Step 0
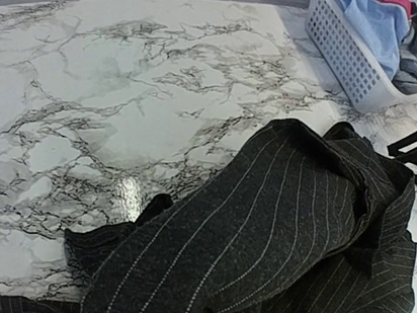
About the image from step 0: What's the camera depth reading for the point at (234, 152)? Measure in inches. 16.2
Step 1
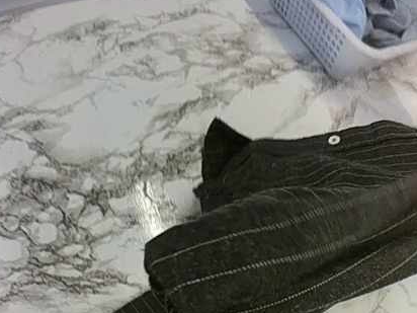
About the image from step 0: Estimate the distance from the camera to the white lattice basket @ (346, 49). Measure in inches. 18.4
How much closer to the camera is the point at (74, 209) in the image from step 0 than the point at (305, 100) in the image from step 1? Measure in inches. 4.9
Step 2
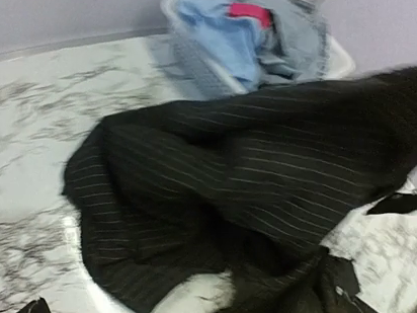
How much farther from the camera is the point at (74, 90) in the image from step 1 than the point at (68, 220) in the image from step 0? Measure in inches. 2.7
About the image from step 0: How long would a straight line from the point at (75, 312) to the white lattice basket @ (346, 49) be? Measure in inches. 19.2
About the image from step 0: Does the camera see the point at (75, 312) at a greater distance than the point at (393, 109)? no
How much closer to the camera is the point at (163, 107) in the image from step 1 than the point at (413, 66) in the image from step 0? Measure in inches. 3.8
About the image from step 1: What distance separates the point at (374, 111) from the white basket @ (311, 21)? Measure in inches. 6.4
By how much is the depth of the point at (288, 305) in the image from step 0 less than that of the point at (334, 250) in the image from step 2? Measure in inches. 8.7
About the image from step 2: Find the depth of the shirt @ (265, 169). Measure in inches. 12.2
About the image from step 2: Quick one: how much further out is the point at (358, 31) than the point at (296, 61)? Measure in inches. 7.6
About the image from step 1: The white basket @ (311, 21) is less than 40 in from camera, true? yes
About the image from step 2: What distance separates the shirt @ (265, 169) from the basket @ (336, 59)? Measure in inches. 18.8
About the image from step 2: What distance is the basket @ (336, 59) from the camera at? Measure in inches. 26.6
